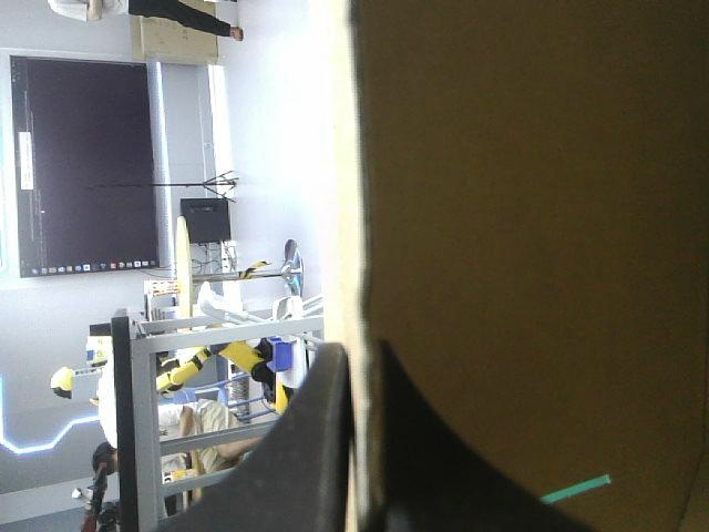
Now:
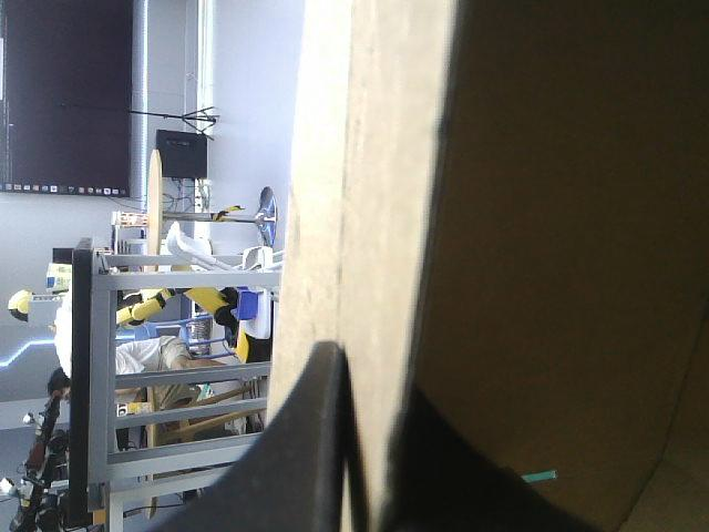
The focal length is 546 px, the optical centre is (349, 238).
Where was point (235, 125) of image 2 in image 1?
[254, 186]
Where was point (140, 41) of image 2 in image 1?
[157, 118]
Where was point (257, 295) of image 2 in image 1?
[291, 345]
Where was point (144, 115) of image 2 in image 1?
[167, 187]
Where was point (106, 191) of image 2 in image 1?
[137, 263]
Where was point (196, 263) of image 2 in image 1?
[229, 320]
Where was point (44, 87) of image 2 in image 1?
[72, 171]
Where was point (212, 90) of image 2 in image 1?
[229, 155]
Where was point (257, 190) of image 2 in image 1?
[281, 244]
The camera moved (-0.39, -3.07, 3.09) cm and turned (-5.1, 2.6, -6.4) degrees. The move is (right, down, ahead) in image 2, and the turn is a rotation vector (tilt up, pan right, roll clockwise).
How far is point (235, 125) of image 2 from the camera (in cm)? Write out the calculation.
Match in image 1: (254, 186)
Lens distortion: small
With the camera's turn undone = (254, 186) rotated by (5.1, -2.6, 6.4) degrees = (236, 124)
Shift in x = 236 - 235 = 1 px, too small to triangulate
Depth by eye: about 459.9 cm
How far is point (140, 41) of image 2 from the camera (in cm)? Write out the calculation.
Match in image 1: (157, 118)
Lens distortion: small
With the camera's turn undone = (157, 118) rotated by (5.1, -2.6, 6.4) degrees = (141, 40)
Shift in x = 141 - 140 = 1 px, too small to triangulate
Depth by eye: about 514.0 cm
